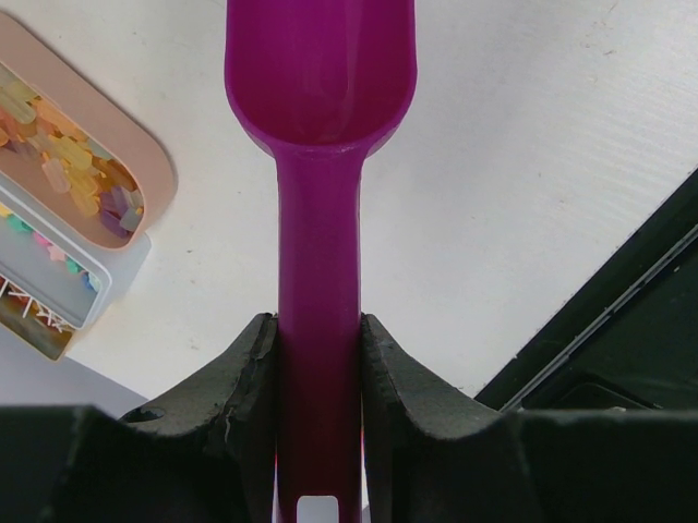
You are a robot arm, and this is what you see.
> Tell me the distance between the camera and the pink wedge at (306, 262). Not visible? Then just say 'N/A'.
N/A
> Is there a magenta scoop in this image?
Yep
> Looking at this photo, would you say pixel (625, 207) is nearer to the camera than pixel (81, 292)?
Yep
